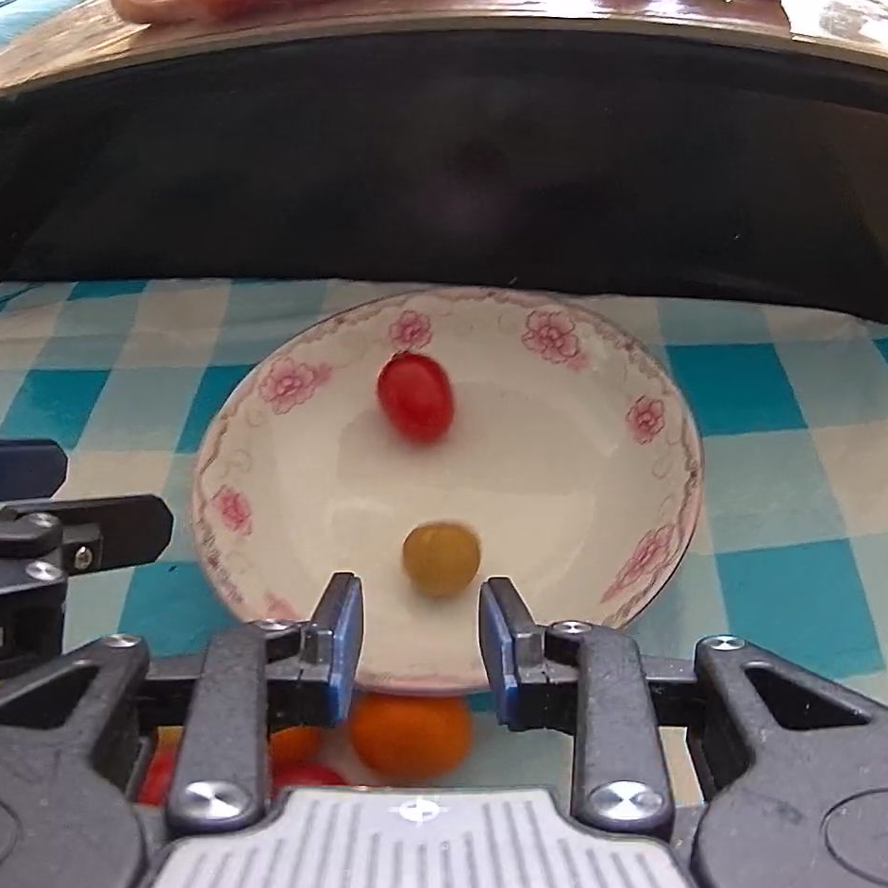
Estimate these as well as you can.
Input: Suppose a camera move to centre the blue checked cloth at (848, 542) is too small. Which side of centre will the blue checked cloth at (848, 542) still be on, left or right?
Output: Right
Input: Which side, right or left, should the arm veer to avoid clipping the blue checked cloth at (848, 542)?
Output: Left
